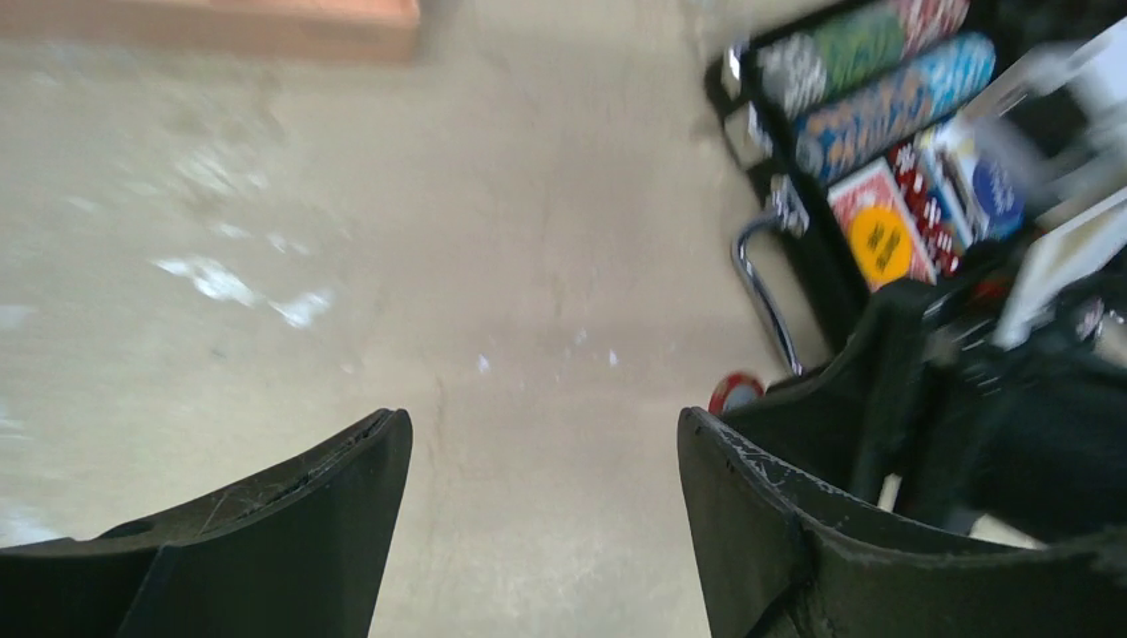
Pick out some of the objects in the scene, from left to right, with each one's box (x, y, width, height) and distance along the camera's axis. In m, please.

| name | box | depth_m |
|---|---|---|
| black tray | [704, 0, 333, 354] | 0.330 |
| blue patterned cylinder | [793, 33, 202, 152] | 0.323 |
| playing card box | [828, 160, 108, 130] | 0.343 |

